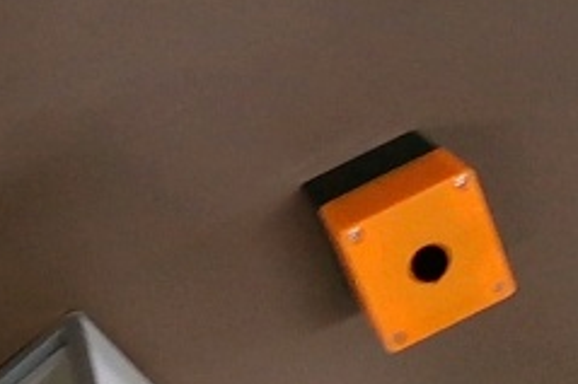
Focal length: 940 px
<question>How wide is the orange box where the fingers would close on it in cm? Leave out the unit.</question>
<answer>7.8</answer>
